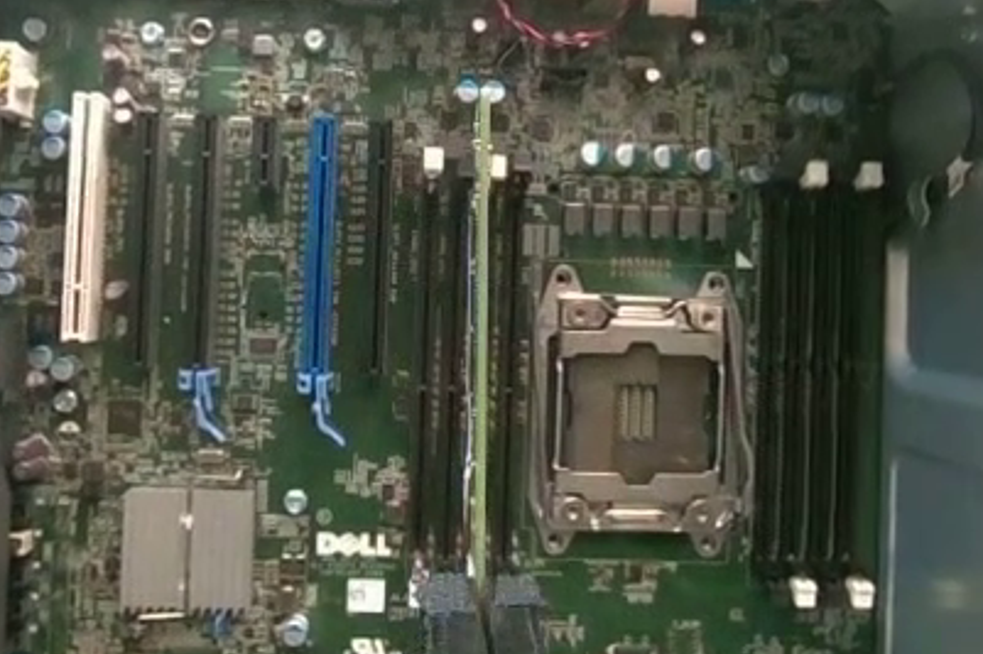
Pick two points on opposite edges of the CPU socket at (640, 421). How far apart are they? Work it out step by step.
Actual size ≈ 8.4 cm
Endpoints: (639, 531), (643, 296)
Size in the image = √((643 − 639)² + (531 − 296)²) = 235 px
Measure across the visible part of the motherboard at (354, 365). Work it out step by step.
Actual size ≈ 30.5 cm
Endpoints: (27, 380), (876, 342)
Size in the image = √((876 − 27)² + (380 − 342)²) = 850 px
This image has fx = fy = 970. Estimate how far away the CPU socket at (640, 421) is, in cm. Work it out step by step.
Distance from the camera = focal length × actual size ÷ size in the image = 970 × 8.4 ÷ 235 = 34.7 cm
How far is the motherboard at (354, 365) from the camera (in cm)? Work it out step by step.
Distance from the camera = focal length × actual size ÷ size in the image = 970 × 30.5 ÷ 850 = 34.8 cm
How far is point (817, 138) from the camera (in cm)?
35.9
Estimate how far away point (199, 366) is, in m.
0.337
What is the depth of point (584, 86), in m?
0.355
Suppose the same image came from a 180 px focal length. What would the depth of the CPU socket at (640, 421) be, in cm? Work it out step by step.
Distance from the camera = focal length × actual size ÷ size in the image = 180 × 8.4 ÷ 235 = 6.4 cm
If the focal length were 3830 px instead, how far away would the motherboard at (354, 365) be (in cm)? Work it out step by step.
Distance from the camera = focal length × actual size ÷ size in the image = 3830 × 30.5 ÷ 850 = 137.4 cm
